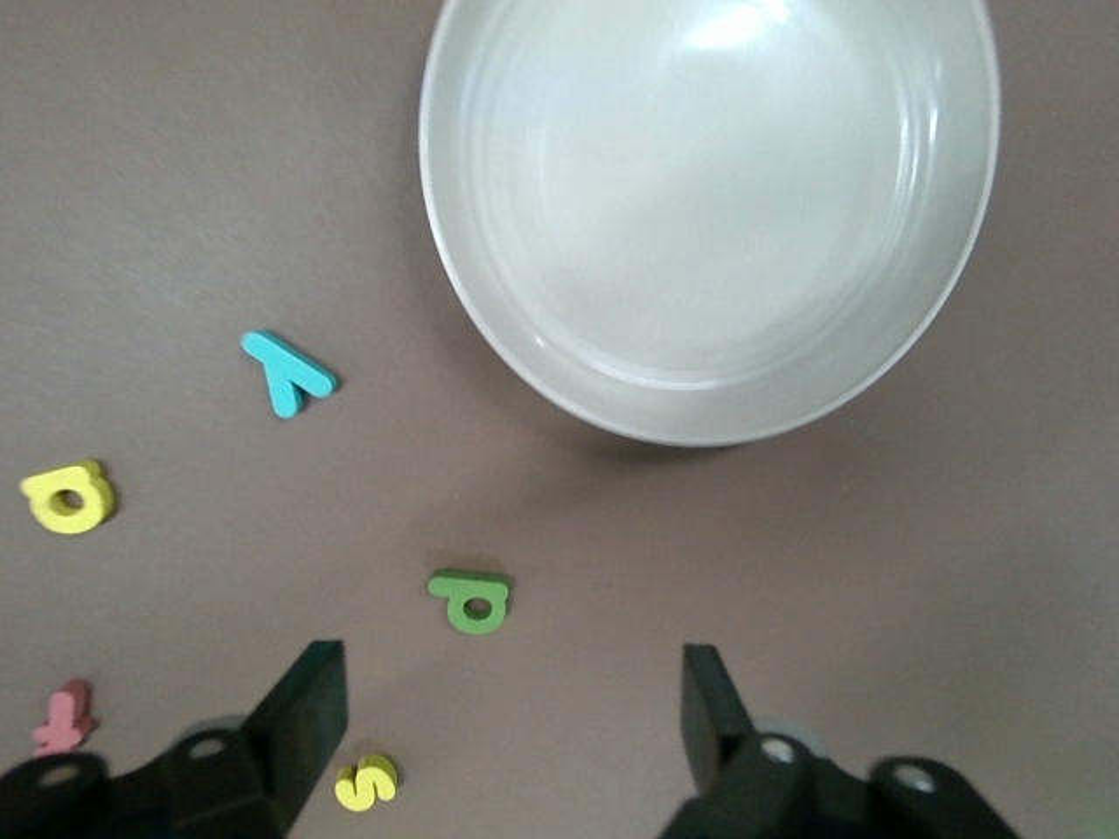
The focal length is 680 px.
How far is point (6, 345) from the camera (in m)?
0.241
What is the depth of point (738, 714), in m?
0.121
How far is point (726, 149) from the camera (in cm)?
24.6
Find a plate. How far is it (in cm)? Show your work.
Position in the image: (705, 208)
Endpoints: (430, 222), (979, 222)
Size in pixels = 979 - 430 = 549 px
Real size ≈ 19.3 cm
Depth = focal length × real size / size in pixels = 680 × 19.3 / 549 = 23.9 cm
